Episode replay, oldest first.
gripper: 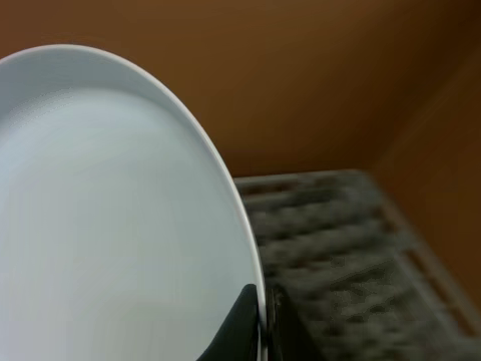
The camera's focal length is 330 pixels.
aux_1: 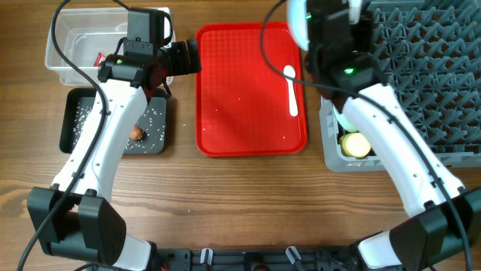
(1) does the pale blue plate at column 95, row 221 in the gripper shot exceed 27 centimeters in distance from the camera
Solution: No.
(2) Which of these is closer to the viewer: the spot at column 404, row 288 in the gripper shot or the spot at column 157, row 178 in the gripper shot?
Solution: spot at column 157, row 178 in the gripper shot
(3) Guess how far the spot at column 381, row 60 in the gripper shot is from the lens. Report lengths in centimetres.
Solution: 48.4
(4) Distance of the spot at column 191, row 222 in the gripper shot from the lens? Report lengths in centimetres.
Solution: 13.0
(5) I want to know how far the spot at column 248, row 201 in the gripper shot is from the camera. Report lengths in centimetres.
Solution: 51.2
